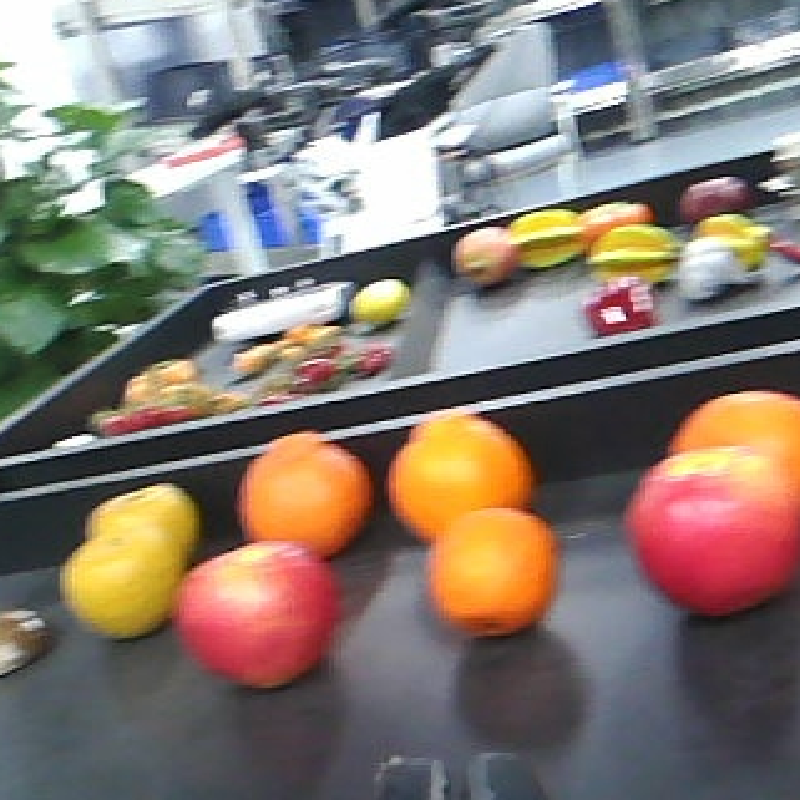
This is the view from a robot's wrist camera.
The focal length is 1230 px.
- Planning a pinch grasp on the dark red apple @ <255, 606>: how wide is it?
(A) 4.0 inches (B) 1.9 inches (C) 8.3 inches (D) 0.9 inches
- (A)
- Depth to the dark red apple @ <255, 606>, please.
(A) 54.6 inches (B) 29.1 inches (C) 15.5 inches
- (B)
